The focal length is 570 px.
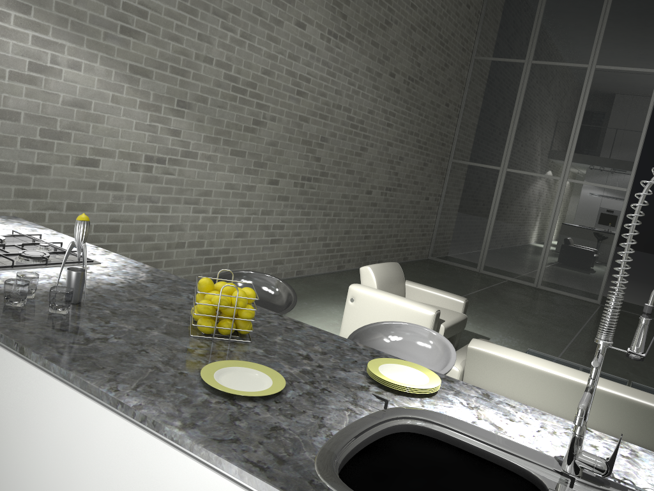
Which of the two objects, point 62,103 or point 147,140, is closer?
point 62,103

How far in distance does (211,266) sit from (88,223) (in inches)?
165

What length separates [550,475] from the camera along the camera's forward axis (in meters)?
1.29

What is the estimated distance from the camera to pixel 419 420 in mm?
1434

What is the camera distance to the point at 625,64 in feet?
31.3

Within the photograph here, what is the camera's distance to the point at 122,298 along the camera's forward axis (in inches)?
76.5

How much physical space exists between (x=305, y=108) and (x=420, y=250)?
509cm

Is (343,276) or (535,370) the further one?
(343,276)

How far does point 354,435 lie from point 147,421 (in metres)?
0.45

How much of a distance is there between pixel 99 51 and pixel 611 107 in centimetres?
855

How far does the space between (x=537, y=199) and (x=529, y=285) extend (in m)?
1.59

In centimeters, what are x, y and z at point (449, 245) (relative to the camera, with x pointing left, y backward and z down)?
(-243, -1120, 1)

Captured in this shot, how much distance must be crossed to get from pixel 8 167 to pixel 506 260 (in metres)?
8.79

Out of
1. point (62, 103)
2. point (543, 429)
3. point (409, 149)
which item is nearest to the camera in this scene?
point (543, 429)

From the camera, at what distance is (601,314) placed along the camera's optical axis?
891 cm

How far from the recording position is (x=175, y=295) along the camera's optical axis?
209 centimetres

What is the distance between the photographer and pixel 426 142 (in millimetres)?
10011

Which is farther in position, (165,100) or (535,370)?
(165,100)

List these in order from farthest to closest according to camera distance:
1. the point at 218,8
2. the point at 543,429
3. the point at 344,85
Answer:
the point at 344,85 → the point at 218,8 → the point at 543,429

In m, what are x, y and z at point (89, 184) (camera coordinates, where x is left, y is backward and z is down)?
(1.87, -4.46, -0.48)

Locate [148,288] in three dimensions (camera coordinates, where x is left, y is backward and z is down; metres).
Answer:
(0.67, -2.12, 0.16)

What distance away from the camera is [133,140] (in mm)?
4718

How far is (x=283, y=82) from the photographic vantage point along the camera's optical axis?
6.21 meters
